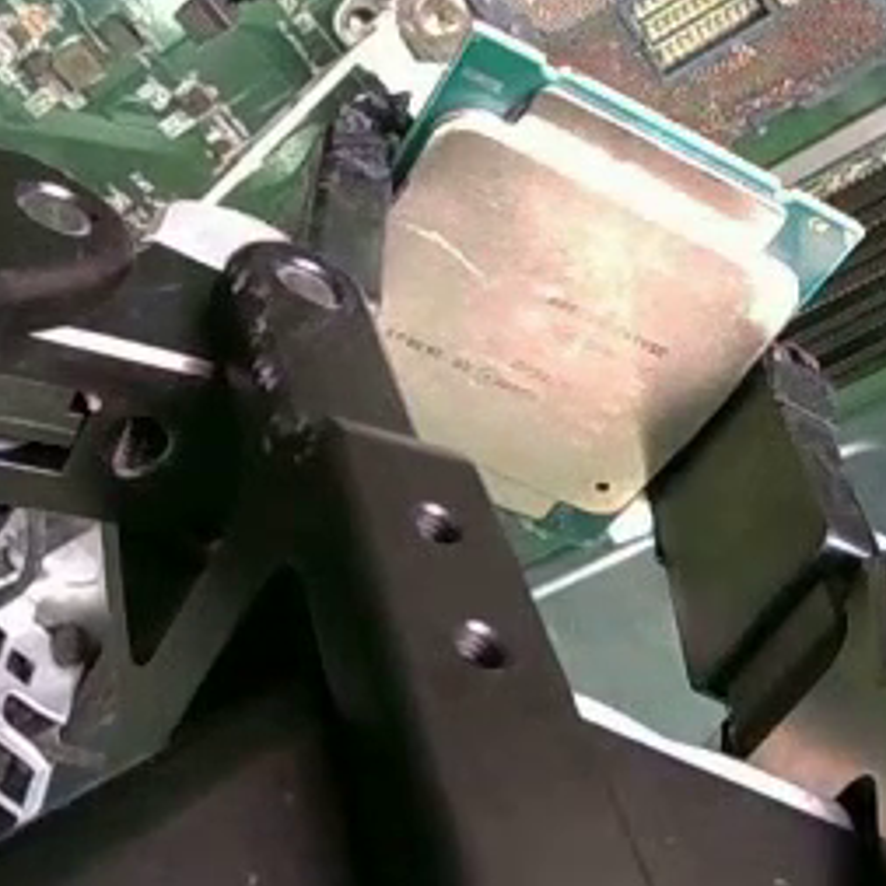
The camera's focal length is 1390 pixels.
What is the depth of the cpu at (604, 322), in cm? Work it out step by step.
Actual size ≈ 4.2 cm
Edges: (390, 208), (733, 391)
Size in pixels = √((733 - 390)² + (391 - 208)²) = 389 px
Distance from the camera = focal length × actual size / size in pixels = 1390 × 4.2 / 389 = 15.0 cm
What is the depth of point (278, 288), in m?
0.114
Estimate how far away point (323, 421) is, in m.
0.096
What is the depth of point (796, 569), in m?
0.130
